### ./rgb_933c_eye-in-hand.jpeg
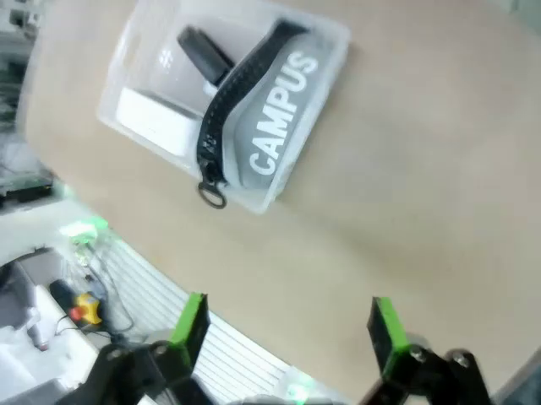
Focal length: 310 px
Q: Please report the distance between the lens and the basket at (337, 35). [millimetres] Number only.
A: 261
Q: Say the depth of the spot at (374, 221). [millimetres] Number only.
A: 352
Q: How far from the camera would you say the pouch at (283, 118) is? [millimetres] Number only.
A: 336
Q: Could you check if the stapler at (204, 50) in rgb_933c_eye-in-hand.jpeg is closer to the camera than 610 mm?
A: yes
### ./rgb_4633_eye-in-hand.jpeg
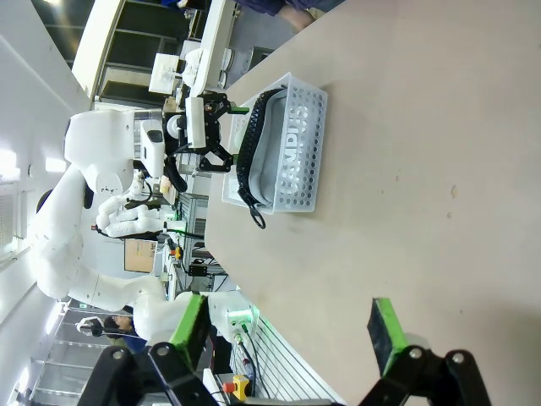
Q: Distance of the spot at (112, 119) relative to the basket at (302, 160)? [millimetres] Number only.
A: 312
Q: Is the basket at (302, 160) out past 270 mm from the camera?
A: yes
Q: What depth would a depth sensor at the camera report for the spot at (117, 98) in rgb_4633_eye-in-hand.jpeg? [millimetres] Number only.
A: 4815
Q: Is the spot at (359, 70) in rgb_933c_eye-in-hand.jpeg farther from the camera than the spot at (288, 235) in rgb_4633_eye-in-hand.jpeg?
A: no
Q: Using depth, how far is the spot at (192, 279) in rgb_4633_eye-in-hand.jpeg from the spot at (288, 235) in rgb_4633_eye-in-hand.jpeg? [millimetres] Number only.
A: 2110
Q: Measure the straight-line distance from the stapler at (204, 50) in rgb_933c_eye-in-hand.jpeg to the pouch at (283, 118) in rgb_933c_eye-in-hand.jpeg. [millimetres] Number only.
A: 143
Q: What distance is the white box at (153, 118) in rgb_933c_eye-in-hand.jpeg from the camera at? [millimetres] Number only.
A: 359
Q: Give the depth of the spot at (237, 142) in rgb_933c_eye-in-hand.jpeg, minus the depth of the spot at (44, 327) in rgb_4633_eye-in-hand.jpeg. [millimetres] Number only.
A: -2797
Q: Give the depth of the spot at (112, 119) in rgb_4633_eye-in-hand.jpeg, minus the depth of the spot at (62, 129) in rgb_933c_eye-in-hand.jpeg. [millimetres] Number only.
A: -119
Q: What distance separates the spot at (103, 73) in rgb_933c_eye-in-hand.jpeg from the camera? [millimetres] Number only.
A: 477
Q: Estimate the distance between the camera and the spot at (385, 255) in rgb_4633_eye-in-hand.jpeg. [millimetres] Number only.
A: 322
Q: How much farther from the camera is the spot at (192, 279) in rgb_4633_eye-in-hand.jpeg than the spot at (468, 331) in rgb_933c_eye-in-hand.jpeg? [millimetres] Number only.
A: 2140
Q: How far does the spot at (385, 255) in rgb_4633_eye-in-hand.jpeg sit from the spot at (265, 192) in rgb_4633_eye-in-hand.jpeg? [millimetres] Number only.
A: 209
